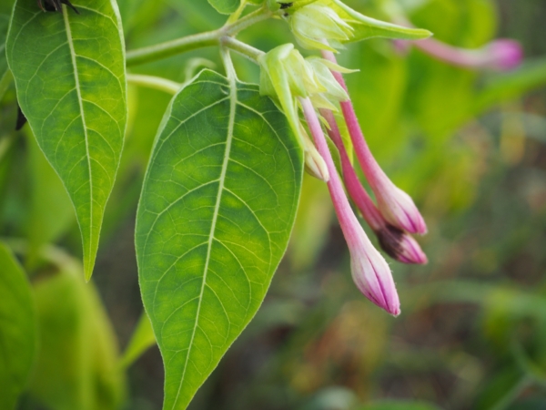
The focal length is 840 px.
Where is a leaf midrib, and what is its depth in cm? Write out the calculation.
Location: (83, 121)
Opposite edges: (63, 5), (90, 272)
Apparent size = √((90 - 63)² + (272 - 5)²) = 268 px
Real size ≈ 4.0 cm
Distance = focal length · real size / apparent size = 840 · 4.0 / 268 = 12.5 cm
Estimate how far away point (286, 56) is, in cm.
12.1
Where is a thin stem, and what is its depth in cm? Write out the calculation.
Location: (195, 40)
Opposite edges: (127, 62), (271, 15)
Apparent size = √((271 - 127)² + (62 - 15)²) = 151 px
Real size ≈ 2.5 cm
Distance = focal length · real size / apparent size = 840 · 2.5 / 151 = 13.9 cm
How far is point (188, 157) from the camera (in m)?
0.121
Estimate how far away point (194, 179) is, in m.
0.121
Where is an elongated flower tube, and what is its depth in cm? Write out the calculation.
Location: (354, 232)
Opposite edges: (301, 97), (394, 314)
Apparent size = √((394 - 301)² + (314 - 97)²) = 236 px
Real size ≈ 3.6 cm
Distance = focal length · real size / apparent size = 840 · 3.6 / 236 = 12.8 cm
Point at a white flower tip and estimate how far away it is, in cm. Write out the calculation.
Location: (374, 278)
Opposite edges: (353, 244), (396, 315)
Apparent size = √((396 - 353)² + (315 - 244)²) = 83 px
Real size ≈ 1.3 cm
Distance = focal length · real size / apparent size = 840 · 1.3 / 83 = 13.2 cm
